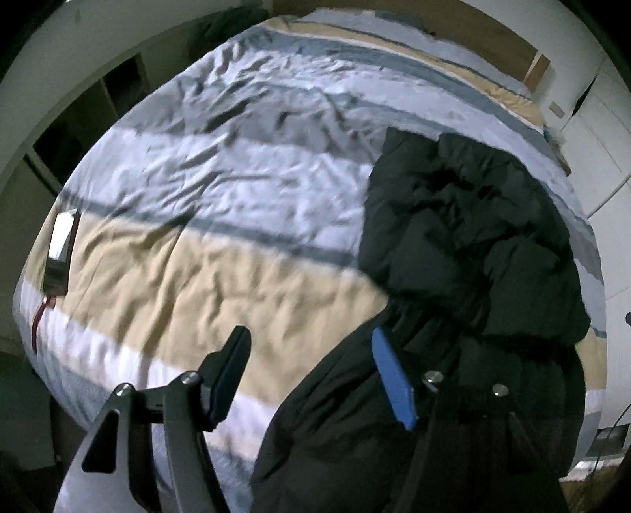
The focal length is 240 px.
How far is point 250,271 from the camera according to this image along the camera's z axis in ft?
0.967

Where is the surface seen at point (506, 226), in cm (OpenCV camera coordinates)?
(24.2, -4.9, 23.1)

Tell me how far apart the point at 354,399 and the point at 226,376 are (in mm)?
163

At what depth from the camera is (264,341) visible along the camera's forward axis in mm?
265

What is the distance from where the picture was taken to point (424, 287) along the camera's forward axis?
0.778 feet

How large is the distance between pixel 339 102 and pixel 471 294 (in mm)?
502

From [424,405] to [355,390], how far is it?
16.0 cm

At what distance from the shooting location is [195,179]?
343 millimetres

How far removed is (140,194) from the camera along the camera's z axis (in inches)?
12.69

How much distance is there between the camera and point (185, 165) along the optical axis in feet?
1.150

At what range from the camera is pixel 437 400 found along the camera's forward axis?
0.061 m

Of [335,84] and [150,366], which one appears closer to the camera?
[150,366]

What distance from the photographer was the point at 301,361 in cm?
25.7

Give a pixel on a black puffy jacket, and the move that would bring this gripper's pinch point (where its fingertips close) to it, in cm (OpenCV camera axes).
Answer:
(465, 245), offset (17.6, -5.8, 11.0)

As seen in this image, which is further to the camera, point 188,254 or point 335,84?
point 335,84

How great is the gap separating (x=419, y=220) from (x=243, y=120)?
384 mm

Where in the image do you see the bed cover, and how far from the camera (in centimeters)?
[221, 170], 35.2 centimeters

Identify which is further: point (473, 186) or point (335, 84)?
point (335, 84)

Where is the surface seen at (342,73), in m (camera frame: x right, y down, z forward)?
(0.089, -0.579, 0.558)
